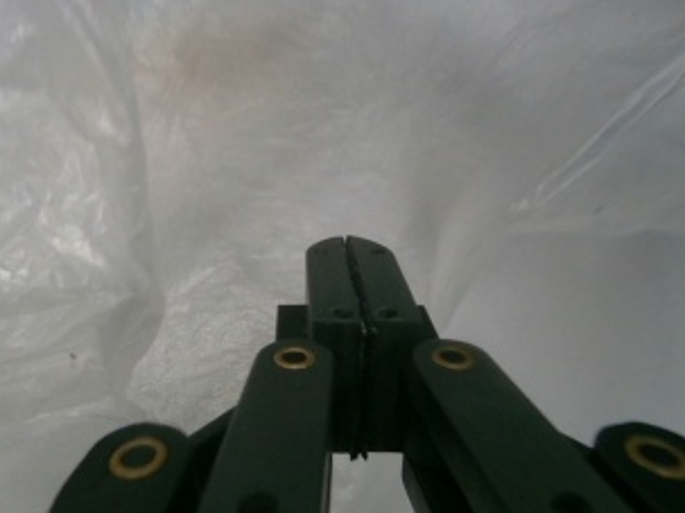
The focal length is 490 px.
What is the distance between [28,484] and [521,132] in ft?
0.80

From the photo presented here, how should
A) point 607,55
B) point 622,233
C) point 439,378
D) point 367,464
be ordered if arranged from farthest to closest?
point 607,55
point 622,233
point 367,464
point 439,378

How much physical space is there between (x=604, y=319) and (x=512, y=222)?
0.05m

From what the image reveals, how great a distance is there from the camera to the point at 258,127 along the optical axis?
22.5 centimetres

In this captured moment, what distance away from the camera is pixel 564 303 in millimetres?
190

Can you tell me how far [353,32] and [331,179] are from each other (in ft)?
0.38

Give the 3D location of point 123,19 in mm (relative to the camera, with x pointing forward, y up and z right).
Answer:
(264, 135, -125)

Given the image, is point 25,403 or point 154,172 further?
point 154,172

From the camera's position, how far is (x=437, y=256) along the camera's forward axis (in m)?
0.20

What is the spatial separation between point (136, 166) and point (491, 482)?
0.637 ft

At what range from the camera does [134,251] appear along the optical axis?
179 millimetres

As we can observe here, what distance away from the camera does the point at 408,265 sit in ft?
0.63

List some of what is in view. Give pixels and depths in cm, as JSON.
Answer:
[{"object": "plastic bag", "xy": [44, 238], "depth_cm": 17.7}]

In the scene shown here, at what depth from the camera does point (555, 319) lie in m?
0.19

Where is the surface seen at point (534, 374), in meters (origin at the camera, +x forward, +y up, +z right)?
(0.173, -0.040, 0.064)

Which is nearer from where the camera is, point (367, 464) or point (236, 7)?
point (367, 464)

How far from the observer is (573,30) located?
304 millimetres

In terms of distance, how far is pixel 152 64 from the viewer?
0.24m
